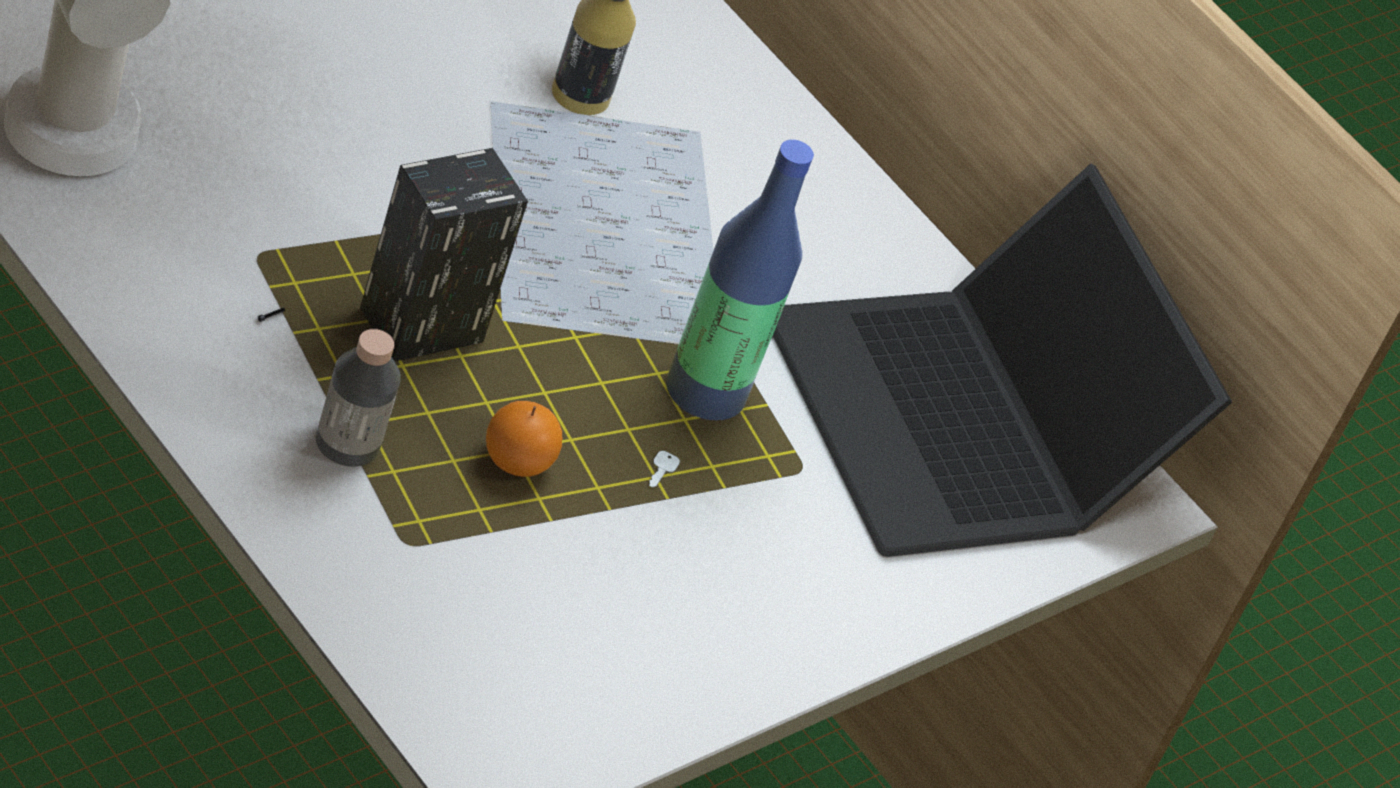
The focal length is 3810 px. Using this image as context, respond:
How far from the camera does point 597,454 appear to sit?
3.383m

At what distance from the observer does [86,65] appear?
338.7 centimetres

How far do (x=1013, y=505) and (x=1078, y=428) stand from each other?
10.0 cm

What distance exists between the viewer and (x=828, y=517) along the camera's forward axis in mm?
3405

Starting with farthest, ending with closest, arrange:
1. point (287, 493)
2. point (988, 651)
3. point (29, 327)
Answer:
point (29, 327)
point (988, 651)
point (287, 493)

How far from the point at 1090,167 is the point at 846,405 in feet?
1.081

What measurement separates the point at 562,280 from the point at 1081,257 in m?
0.483

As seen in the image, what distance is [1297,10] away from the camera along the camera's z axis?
5.409 meters

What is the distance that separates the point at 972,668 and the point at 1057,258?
0.630 meters

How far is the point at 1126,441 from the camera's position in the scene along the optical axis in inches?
135.91

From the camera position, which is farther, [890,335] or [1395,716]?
[1395,716]

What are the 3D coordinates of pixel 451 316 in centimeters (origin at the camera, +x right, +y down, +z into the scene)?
(-22.1, -6.9, 338.7)

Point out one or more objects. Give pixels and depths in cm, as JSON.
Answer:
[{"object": "box", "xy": [443, 252], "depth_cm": 331.2}]

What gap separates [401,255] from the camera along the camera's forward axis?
3.339m

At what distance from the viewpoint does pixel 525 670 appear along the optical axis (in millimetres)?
3189

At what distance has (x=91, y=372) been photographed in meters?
3.318

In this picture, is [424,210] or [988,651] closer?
[424,210]

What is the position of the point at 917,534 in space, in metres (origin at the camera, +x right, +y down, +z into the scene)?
(0.194, 0.125, 3.402)
